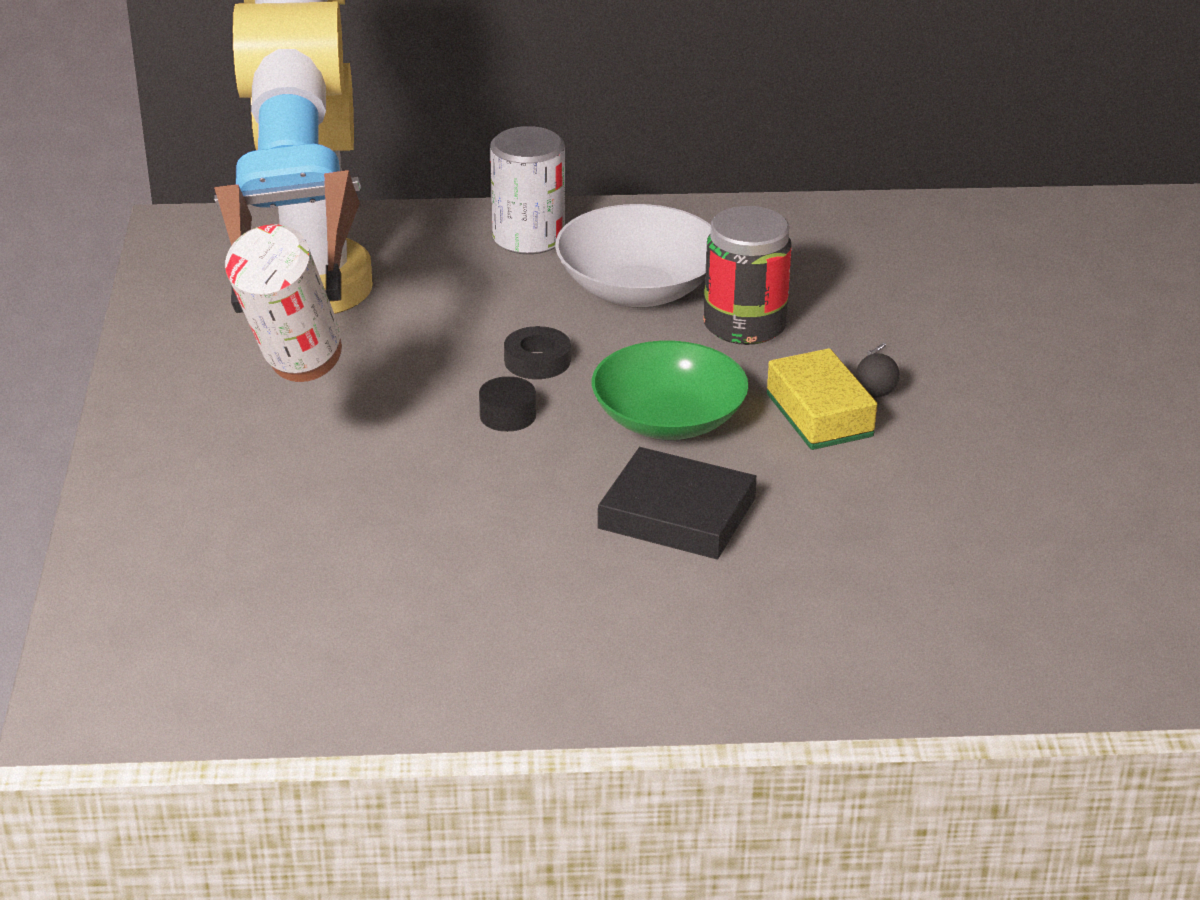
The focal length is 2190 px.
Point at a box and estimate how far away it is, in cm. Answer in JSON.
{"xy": [677, 502], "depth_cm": 182.1}
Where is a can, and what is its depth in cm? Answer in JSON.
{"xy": [527, 189], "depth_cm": 215.7}
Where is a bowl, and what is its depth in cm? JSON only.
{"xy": [635, 253], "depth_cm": 219.0}
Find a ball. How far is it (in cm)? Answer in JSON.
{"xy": [878, 374], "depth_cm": 197.1}
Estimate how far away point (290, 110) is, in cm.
184.0
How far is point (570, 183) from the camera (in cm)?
249.4
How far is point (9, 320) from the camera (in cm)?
376.0
